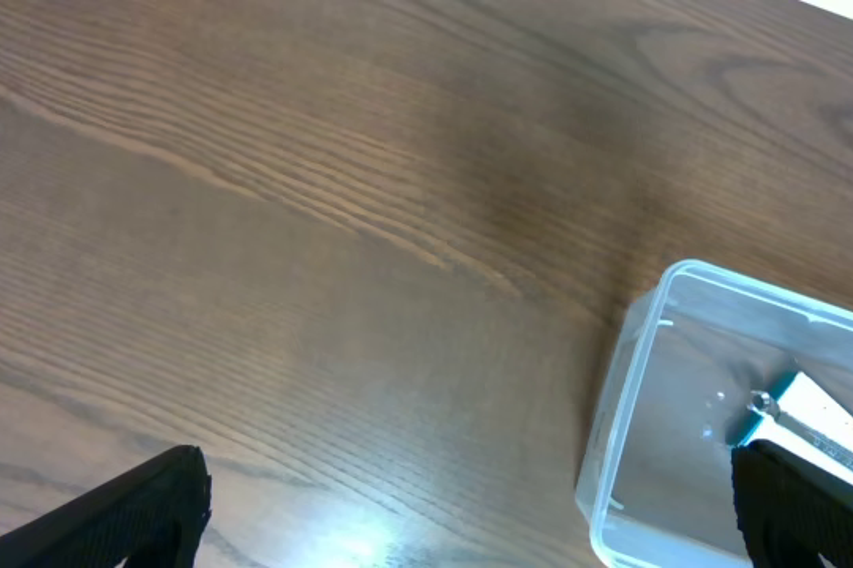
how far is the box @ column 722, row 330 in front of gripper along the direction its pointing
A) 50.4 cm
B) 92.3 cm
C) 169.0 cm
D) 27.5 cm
D)

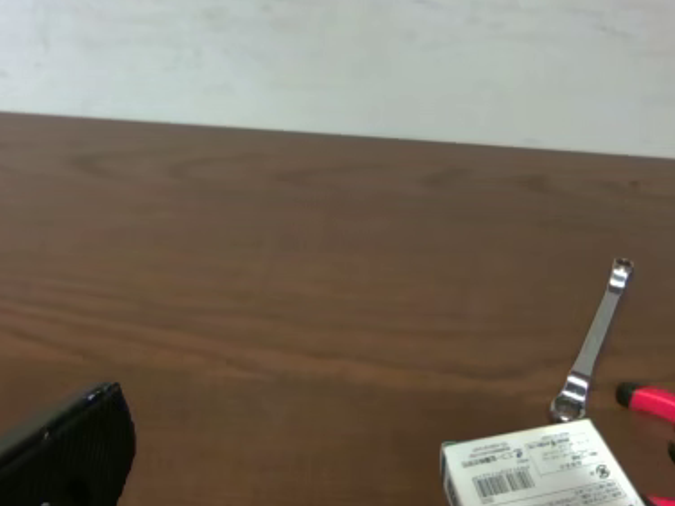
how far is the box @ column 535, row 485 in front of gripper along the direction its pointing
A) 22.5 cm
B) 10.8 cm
B)

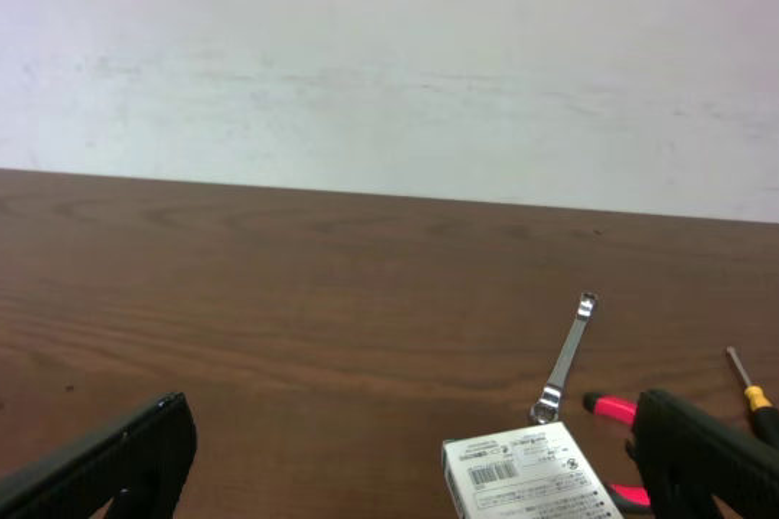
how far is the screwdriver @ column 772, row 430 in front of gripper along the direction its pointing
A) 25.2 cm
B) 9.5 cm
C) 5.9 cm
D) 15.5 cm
D)

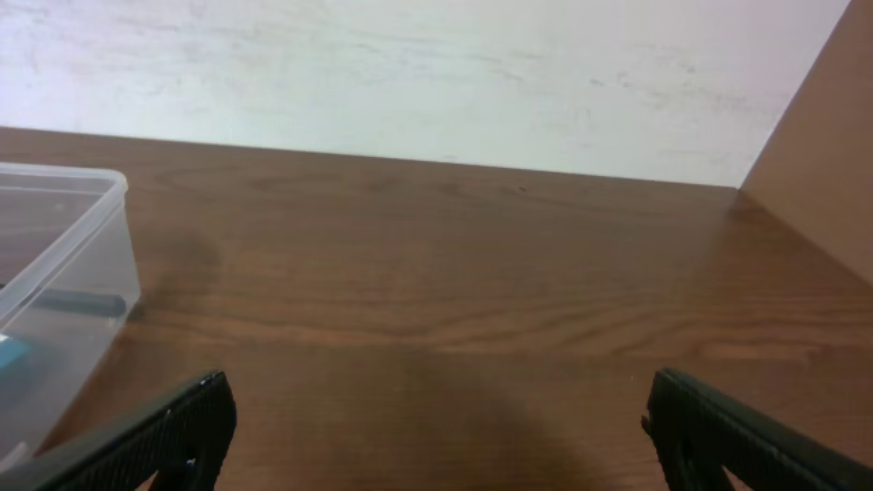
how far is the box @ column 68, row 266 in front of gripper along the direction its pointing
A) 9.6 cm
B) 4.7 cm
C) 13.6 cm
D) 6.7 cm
C)

